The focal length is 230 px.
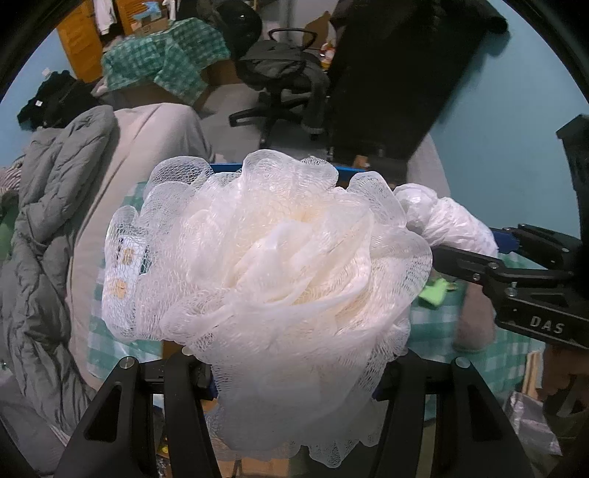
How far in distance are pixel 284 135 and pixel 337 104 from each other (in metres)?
0.52

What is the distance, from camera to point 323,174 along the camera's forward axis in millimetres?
95

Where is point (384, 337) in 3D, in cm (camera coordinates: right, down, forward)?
(3.2, 3.2, 7.1)

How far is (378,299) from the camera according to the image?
7.3cm

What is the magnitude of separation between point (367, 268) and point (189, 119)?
113.7cm

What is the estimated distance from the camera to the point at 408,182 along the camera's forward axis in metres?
1.14

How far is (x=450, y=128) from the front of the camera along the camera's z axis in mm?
705

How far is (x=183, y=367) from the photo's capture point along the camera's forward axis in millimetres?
65

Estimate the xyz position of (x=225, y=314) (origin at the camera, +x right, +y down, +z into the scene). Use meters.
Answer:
(-0.020, 0.020, 0.064)

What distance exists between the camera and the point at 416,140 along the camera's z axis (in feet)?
3.15

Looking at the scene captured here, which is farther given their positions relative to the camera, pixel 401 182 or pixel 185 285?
pixel 401 182

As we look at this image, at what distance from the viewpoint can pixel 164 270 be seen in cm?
7.7

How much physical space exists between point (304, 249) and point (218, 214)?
0.116 feet

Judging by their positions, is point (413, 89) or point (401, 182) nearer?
point (413, 89)

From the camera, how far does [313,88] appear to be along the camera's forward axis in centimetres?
90.5

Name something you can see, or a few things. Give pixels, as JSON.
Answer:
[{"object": "blue-edged cardboard box", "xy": [228, 168]}, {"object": "white mesh bath sponge", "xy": [265, 279]}]

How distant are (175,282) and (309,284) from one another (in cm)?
4.9

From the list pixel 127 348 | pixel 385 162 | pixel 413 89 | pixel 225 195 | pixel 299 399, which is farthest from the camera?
pixel 385 162
